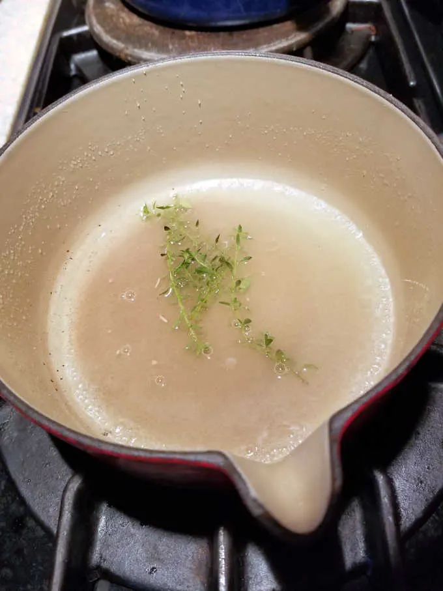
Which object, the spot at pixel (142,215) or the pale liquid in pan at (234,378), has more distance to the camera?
spot at pixel (142,215)
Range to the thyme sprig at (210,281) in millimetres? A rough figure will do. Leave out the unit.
307
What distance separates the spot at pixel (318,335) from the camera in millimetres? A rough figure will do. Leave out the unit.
290
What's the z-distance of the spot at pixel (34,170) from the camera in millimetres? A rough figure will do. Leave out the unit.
289
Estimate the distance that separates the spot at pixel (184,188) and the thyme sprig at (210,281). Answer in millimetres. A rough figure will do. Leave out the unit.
57
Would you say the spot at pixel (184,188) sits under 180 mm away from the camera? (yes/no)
No.
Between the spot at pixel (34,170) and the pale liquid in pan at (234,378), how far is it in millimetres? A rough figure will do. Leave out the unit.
109
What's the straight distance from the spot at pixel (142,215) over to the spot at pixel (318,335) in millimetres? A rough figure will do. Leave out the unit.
100
